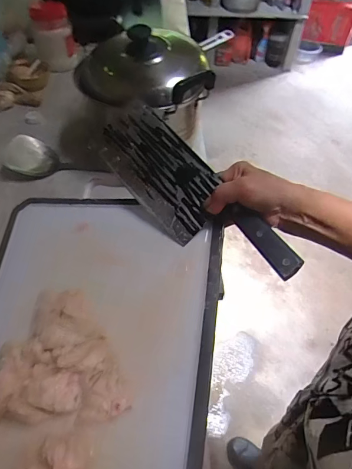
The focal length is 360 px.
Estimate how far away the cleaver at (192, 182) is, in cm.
44.0
